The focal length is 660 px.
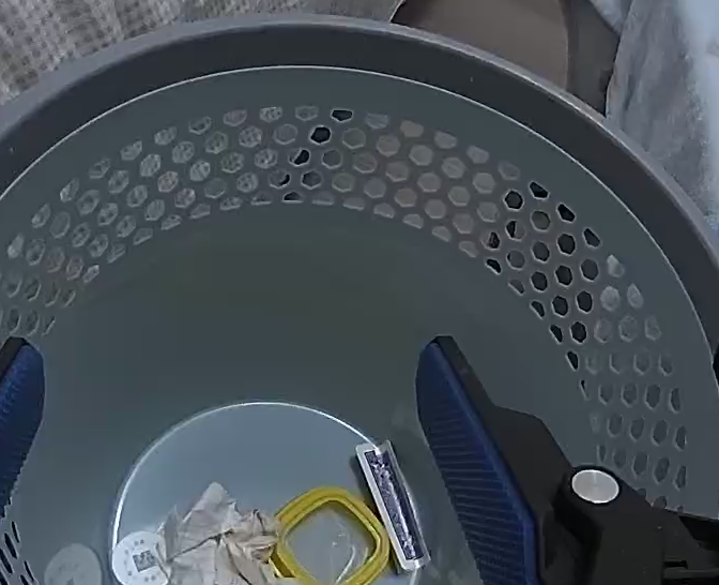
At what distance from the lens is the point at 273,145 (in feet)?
0.86

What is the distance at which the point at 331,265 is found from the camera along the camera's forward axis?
12.36 inches

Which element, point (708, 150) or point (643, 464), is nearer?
point (643, 464)

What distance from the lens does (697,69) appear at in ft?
1.05

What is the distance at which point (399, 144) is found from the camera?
10.43 inches

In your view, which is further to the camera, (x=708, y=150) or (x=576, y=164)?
(x=708, y=150)

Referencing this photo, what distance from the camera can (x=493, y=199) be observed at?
27.0 centimetres

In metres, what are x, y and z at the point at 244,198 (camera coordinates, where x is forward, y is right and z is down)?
(0.277, -0.049, -0.040)

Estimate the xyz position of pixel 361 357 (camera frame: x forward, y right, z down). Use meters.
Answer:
(0.361, 0.001, 0.035)

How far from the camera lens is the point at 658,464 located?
21.2cm

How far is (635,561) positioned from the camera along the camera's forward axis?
0.07m

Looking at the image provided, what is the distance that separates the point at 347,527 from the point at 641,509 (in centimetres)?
31.9

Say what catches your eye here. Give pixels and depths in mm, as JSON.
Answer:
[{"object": "crumpled paper ball", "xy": [232, 556], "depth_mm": 349}, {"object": "grey perforated trash basket", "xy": [312, 69], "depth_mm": 238}, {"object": "yellow square lid", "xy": [331, 545], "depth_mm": 368}, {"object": "card box", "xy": [393, 492], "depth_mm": 390}]

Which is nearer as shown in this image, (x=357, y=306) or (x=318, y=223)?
(x=318, y=223)

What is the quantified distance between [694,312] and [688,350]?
0.01 m

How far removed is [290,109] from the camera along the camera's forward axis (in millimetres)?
249

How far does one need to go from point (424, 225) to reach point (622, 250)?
0.09 meters

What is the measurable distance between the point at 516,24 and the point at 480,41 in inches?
4.34
